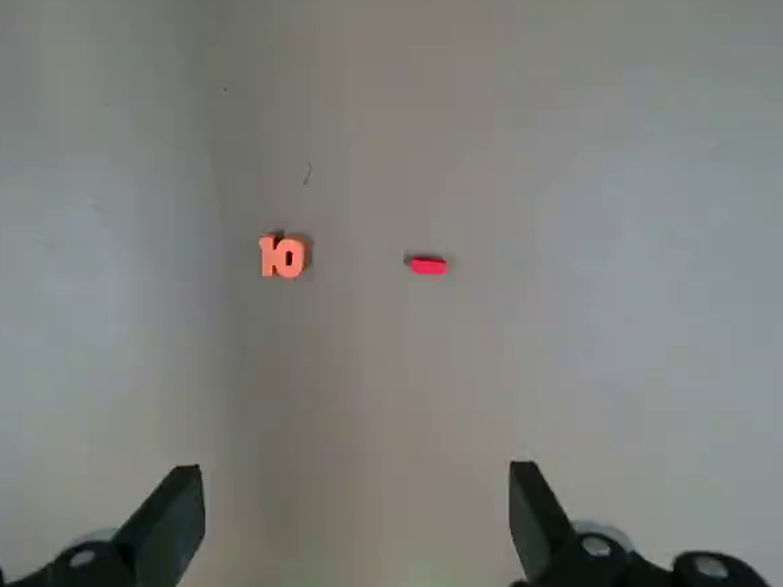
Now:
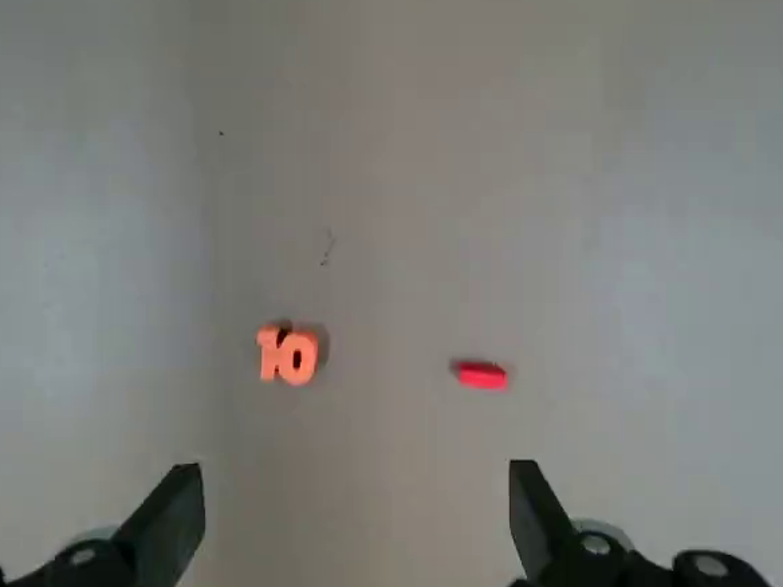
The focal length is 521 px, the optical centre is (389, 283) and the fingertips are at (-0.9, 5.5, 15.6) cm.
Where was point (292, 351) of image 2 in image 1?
[285, 251]
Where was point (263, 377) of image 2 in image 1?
[263, 274]
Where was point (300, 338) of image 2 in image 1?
[291, 242]
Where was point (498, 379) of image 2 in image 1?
[440, 267]
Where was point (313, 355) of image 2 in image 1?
[301, 254]
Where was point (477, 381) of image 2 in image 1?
[424, 268]
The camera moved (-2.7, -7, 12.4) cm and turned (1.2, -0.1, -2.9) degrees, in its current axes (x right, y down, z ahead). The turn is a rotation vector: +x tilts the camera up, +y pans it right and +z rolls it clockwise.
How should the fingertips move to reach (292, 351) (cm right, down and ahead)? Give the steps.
In image 1: (285, 251)
Lens distortion: small
Without the rotation = (285, 251) rotated by (-1.2, 0.1, 2.9) degrees = (288, 257)
Parallax in y = 257 - 351 = -94 px
Pixels from centre = 257 - 283 = -26 px
Depth = (focal length * move down - pixels from centre * move ahead) / parallax = (521 * (-7) - (-26) * 12.4) / (-94) = (-3647 - (-322.4)) / (-94) = -3324.6 / (-94) = 35.4 cm
Right of the camera = (x - centre x) * depth / focal length = (292 - 389) * 35.4 / 521 = -6.6 cm
Down from the camera = (y - centre y) * depth / focal length = (351 - 283) * 35.4 / 521 = 4.6 cm
From the fingertips = (right, down, depth) - fingertips = (-6.6, 4.6, 35.4) - (-0.9, 5.5, 15.6) = (-5.7, -0.9, 19.8) cm
Between the fingers? no
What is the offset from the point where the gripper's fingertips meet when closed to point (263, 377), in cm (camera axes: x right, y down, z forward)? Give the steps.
In image 1: (263, 274)
Lens distortion: small
Without the rotation = (263, 274) rotated by (-1.2, 0.1, 2.9) degrees = (264, 279)
Parallax in y = 279 - 377 = -98 px
Pixels from centre = 279 - 283 = -4 px
Depth = (focal length * move down - pixels from centre * move ahead) / parallax = (521 * (-7) - (-4) * 12.4) / (-98) = (-3647 - (-49.6)) / (-98) = -3597.4 / (-98) = 36.7 cm
Right of the camera = (x - centre x) * depth / focal length = (263 - 389) * 36.7 / 521 = -8.9 cm
Down from the camera = (y - centre y) * depth / focal length = (377 - 283) * 36.7 / 521 = 6.6 cm
From the fingertips = (right, down, depth) - fingertips = (-8.9, 6.6, 36.7) - (-0.9, 5.5, 15.6) = (-8.0, 1.1, 21.1) cm
Between the fingers? no
